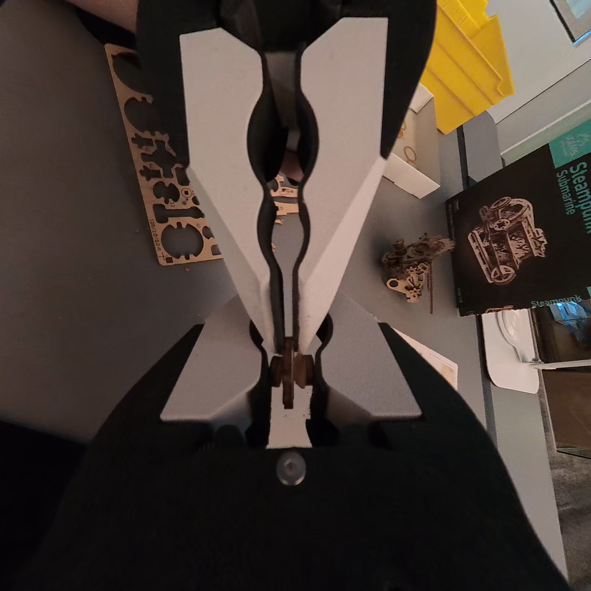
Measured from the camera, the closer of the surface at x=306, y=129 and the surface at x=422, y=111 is the surface at x=306, y=129.
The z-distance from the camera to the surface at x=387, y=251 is thirteen inches.
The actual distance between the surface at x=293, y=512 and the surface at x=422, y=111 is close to twenty-two inches.
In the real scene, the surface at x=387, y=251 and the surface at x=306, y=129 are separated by ten inches, point to point.
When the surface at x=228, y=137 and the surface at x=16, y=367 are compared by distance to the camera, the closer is the surface at x=228, y=137.
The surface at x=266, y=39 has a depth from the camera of three inches.
